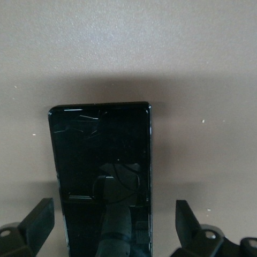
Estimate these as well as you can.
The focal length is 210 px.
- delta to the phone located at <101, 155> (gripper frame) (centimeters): left: 0.9; up: 4.4; back: 1.7
